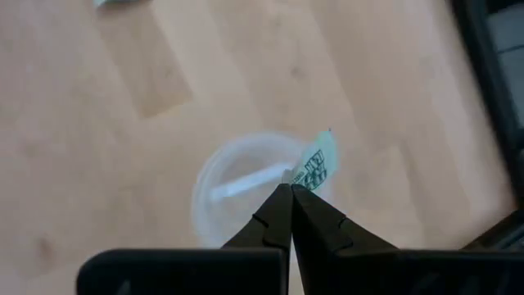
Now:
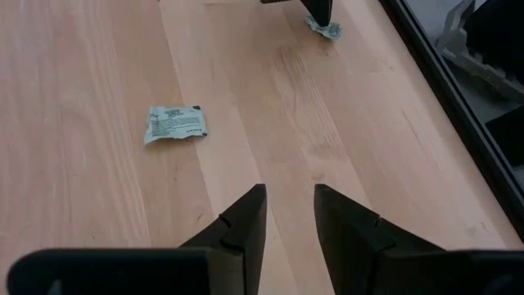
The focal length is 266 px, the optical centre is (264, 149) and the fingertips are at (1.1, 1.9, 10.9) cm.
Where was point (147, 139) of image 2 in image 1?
[98, 1]
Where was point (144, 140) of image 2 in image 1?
[94, 2]
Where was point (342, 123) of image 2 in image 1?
out of view
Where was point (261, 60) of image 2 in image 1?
out of view
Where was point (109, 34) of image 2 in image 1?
out of view
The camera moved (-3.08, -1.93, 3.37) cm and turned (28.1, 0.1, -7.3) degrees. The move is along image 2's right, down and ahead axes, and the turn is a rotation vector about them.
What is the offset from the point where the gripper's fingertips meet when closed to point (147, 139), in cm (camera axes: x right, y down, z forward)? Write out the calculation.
In image 1: (98, 1)
Lens distortion: small
With the camera's turn undone = (98, 1) rotated by (-28.1, -0.1, 7.3) degrees = (130, 128)
Disparity in x = 130 − 147 = -17 px
Pixels from centre = 130 − 264 = -134 px
Depth = (focal length × move right − pixels from centre × move ahead) / disparity = (266 × (-3.08) − (-134) × 3.37) / (-17) = (-819.28 − (-451.58)) / (-17) = -367.7 / (-17) = 21.6 cm
Right of the camera = (x − centre x) × depth / focal length = (147 − 264) × 21.6 / 266 = -9.5 cm
Down from the camera = (y − centre y) × depth / focal length = (139 − 149) × 21.6 / 266 = -0.8 cm
From the fingertips = (right, down, depth) − fingertips = (-9.5, -0.8, 21.6) − (1.1, 1.9, 10.9) = (-10.6, -2.7, 10.7) cm
Between the fingers? no
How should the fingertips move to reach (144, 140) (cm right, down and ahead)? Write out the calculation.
In image 1: (94, 2)
Lens distortion: small
With the camera's turn undone = (94, 2) rotated by (-28.1, -0.1, 7.3) degrees = (127, 128)
Disparity in x = 127 − 144 = -17 px
Pixels from centre = 127 − 264 = -137 px
Depth = (focal length × move right − pixels from centre × move ahead) / disparity = (266 × (-3.08) − (-137) × 3.37) / (-17) = (-819.28 − (-461.69)) / (-17) = -357.59 / (-17) = 21.0 cm
Right of the camera = (x − centre x) × depth / focal length = (144 − 264) × 21.0 / 266 = -9.5 cm
Down from the camera = (y − centre y) × depth / focal length = (140 − 149) × 21.0 / 266 = -0.7 cm
From the fingertips = (right, down, depth) − fingertips = (-9.5, -0.7, 21.0) − (1.1, 1.9, 10.9) = (-10.6, -2.6, 10.1) cm
Between the fingers? no
